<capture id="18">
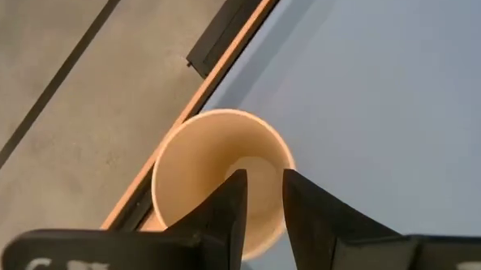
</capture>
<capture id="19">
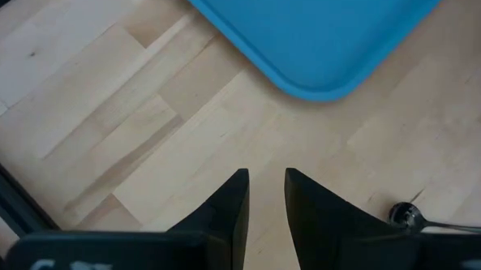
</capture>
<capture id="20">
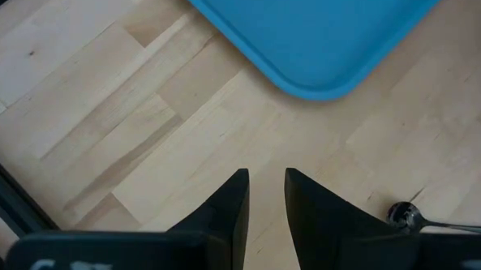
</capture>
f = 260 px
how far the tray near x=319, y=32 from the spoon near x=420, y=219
23 centimeters
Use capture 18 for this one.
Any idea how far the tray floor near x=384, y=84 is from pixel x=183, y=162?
20 centimeters
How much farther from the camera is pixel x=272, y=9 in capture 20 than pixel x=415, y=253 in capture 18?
27 centimeters
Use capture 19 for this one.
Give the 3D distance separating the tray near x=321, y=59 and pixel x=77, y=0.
28 centimeters
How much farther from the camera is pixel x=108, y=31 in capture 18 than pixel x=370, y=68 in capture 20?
98 centimeters
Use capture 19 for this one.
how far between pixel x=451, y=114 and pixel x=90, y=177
41 centimeters
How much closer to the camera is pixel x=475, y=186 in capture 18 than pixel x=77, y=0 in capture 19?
8 centimeters
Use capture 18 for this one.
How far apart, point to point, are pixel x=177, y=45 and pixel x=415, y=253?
124 centimeters
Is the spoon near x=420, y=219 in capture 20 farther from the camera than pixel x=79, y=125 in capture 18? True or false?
false
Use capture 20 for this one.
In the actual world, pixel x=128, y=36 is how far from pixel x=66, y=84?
8 centimeters
